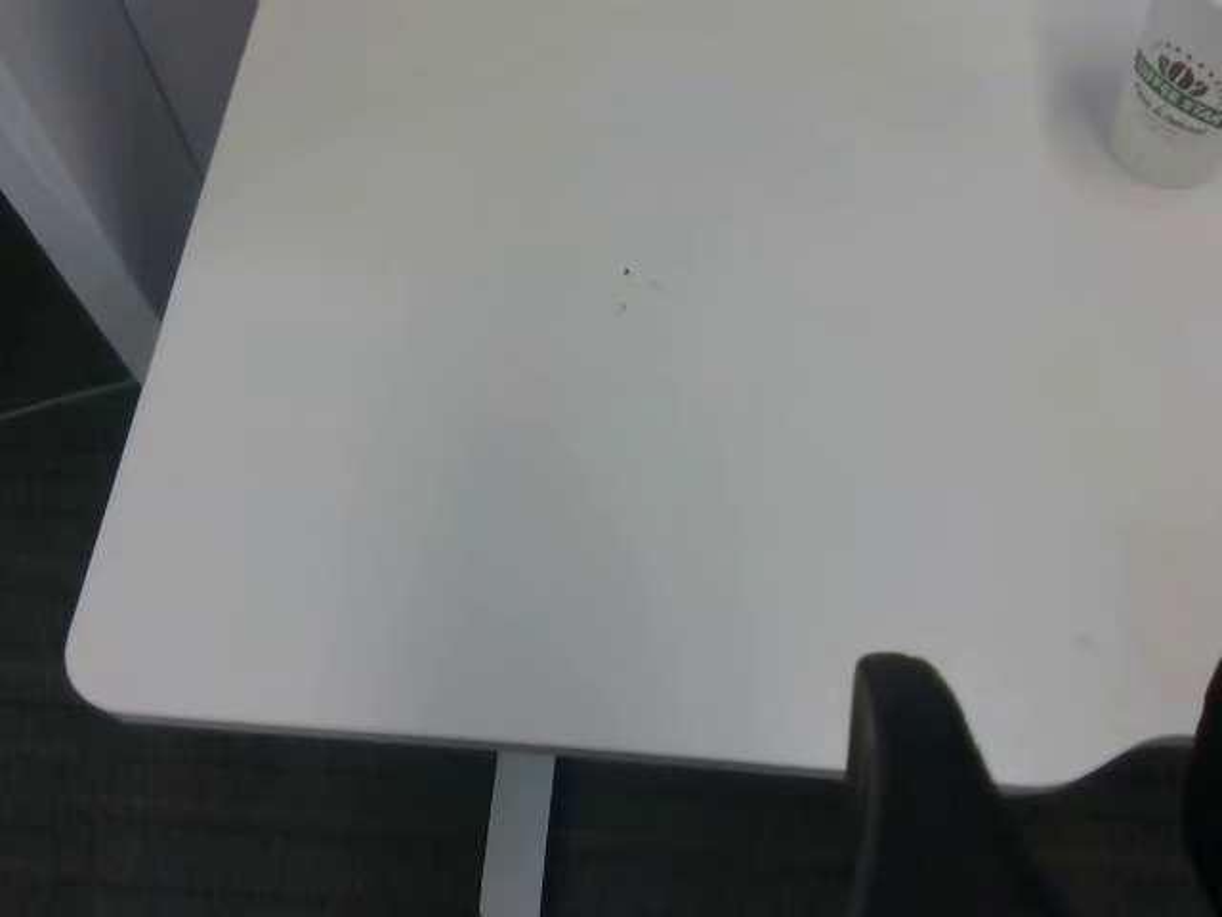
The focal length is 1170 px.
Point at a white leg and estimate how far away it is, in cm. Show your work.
Position in the image: (516, 851)
Edge pixels: (486, 832), (547, 838)
Span in pixels = √((547 − 486)² + (838 − 832)²) = 61 px
Real span ≈ 6.2 cm
Distance from the camera = focal length × real span ÷ span in pixels = 1170 × 6.2 ÷ 61 = 118.9 cm
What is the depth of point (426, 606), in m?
0.491
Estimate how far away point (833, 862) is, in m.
1.205
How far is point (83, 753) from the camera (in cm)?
124.6
